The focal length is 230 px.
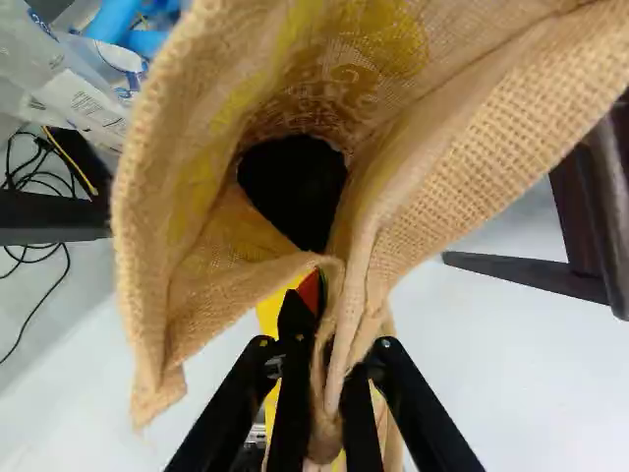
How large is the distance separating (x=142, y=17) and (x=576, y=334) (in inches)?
60.80

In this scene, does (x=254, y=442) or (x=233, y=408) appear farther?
(x=254, y=442)

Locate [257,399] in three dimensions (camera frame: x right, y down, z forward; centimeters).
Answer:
(-3.3, 7.8, 11.8)

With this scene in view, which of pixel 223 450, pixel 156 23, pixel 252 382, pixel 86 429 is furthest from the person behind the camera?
pixel 86 429

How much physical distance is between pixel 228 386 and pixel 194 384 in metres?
0.771

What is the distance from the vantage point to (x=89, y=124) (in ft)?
1.509

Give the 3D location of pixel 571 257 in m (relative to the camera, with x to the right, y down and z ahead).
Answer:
(0.374, 0.018, 0.346)

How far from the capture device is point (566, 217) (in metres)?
0.334

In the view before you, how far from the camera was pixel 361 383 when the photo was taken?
0.341ft

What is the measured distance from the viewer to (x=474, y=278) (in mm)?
723

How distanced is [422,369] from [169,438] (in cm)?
80.2

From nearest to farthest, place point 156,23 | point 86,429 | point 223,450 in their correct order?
point 223,450 < point 156,23 < point 86,429

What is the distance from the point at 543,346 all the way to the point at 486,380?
21.5cm

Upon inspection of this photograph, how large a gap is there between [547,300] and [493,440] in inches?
19.44

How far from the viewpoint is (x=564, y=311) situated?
745 mm

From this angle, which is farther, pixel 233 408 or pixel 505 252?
pixel 505 252

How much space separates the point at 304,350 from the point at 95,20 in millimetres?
771

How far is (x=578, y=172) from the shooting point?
0.965 feet

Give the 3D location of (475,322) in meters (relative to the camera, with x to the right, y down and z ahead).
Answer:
(0.476, 0.241, 0.731)

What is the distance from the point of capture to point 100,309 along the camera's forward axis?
2.198 feet

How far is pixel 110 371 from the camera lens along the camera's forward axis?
2.234ft

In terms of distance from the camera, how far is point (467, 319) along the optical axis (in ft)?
2.393

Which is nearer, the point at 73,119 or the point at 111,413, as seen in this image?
the point at 73,119
